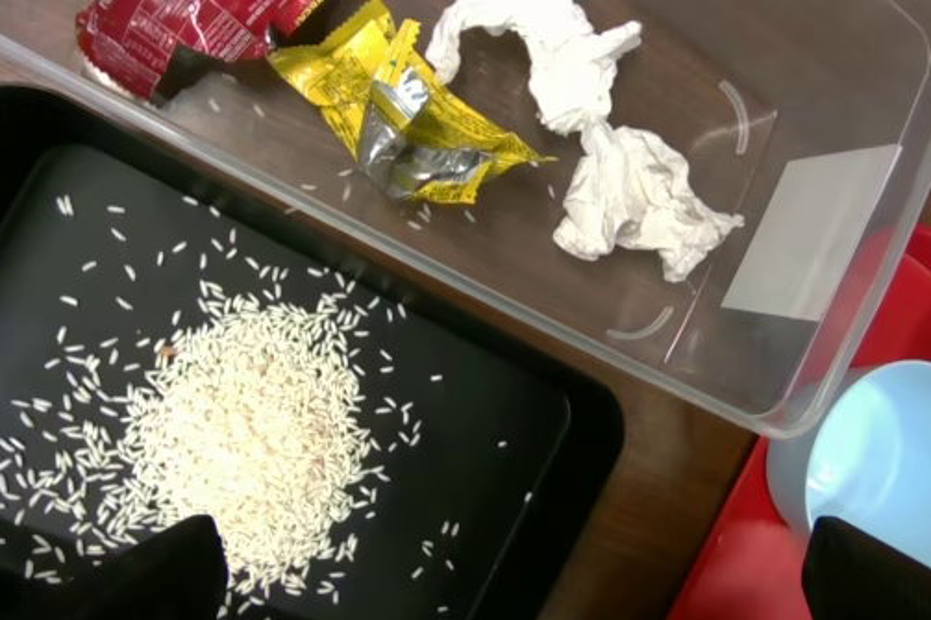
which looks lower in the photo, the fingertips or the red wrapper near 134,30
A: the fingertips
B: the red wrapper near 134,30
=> A
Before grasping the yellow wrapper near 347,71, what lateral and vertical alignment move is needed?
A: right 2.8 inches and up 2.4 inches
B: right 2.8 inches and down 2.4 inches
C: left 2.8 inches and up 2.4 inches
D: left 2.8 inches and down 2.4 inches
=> C
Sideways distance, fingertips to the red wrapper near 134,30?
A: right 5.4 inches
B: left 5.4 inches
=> B
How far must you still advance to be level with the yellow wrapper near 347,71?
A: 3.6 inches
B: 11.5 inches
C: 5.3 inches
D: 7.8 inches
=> D
